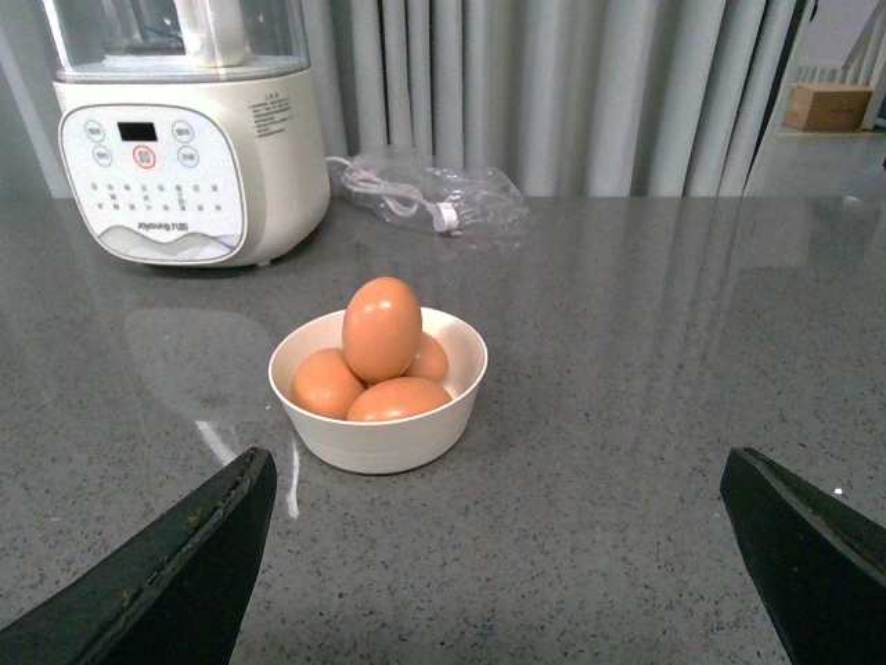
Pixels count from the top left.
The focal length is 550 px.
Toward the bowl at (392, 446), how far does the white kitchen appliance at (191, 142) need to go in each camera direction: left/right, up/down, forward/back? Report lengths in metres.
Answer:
Right by 0.170 meters, down by 0.204 meters, back by 0.159 meters
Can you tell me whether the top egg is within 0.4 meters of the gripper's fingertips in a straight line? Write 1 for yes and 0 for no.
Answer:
1
